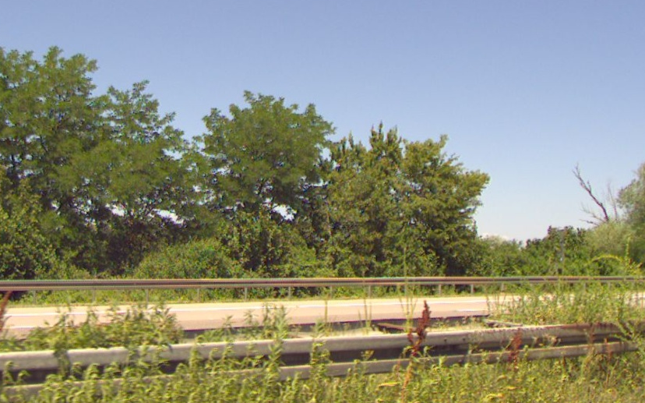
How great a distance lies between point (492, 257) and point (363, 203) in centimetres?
854

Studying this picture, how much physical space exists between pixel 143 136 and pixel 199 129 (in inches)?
110

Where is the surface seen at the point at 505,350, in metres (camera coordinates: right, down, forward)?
(1.45, 1.17, 6.64)

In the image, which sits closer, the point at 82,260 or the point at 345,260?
the point at 82,260

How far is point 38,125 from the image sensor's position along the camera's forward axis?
94.8 ft

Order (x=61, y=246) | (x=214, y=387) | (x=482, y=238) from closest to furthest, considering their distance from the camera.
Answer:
(x=214, y=387), (x=61, y=246), (x=482, y=238)

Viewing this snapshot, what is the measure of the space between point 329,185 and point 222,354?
3377 cm

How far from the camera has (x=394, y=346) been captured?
6381 millimetres

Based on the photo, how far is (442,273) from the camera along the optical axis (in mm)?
34135

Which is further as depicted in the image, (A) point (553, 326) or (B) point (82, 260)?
(B) point (82, 260)

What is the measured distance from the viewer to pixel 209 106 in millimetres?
35603

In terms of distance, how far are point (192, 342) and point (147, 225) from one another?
32.5 meters

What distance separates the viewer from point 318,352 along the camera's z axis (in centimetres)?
536

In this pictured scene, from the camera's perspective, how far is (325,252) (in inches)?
1412

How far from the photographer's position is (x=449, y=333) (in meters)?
6.68

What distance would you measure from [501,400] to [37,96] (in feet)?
91.6

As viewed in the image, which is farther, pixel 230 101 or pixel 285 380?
pixel 230 101

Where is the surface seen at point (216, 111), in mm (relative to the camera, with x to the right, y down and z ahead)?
(-5327, -4315, 38348)

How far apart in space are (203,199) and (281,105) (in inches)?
233

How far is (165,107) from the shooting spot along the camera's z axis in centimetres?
3580

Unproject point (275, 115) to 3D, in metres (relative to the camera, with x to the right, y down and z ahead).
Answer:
(-2.32, -3.96, 37.21)

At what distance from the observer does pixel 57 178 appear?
95.1ft

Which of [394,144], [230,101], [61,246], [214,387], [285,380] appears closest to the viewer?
[214,387]
